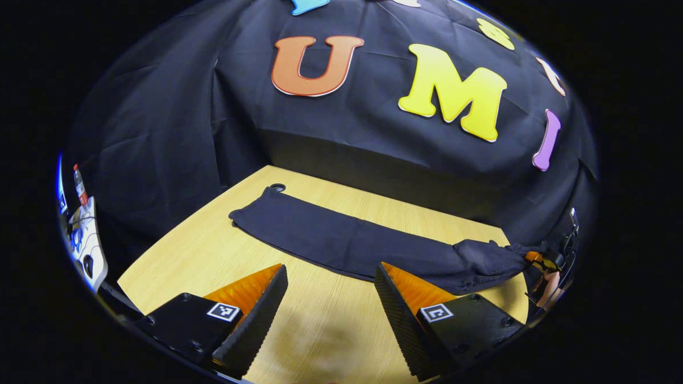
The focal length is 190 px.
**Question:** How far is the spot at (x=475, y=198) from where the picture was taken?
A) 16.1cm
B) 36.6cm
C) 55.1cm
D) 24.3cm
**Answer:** C

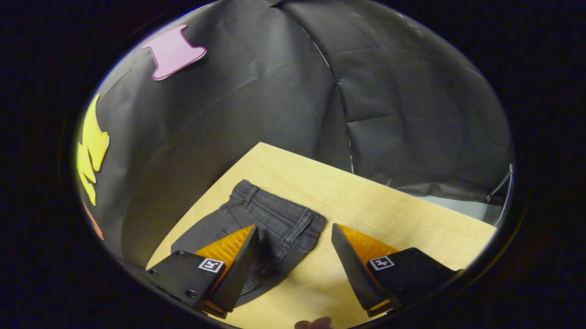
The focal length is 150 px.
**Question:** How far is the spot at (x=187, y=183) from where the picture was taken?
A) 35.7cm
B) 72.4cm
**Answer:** A

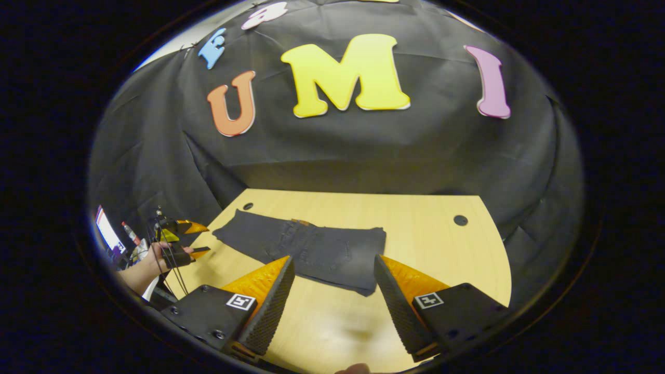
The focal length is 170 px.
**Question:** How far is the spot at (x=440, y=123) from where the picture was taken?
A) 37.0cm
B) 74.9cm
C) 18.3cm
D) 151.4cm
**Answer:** A

